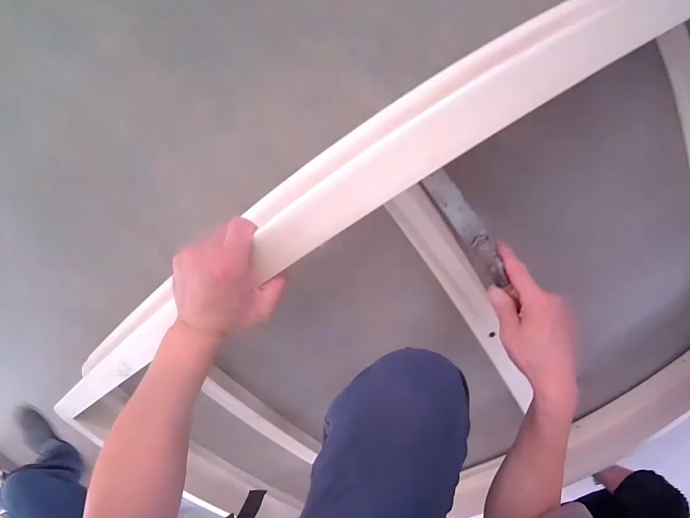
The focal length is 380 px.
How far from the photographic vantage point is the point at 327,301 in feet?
1.80

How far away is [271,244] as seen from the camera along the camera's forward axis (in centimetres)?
34.3

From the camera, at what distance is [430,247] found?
0.46 m

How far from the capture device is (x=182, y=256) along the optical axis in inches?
13.42

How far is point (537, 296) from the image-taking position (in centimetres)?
34.2

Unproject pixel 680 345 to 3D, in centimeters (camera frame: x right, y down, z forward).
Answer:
(84.6, 20.2, 63.6)

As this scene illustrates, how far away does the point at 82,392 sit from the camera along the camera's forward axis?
0.52 meters

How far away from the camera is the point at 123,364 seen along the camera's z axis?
0.45 m

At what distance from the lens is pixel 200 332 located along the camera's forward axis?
33.3cm

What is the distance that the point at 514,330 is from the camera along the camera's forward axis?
0.34 m

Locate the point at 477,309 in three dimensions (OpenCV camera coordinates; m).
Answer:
(0.185, 0.069, 0.496)

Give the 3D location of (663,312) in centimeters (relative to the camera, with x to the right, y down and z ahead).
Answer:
(64.9, 9.8, 54.8)

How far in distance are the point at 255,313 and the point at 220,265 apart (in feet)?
0.19
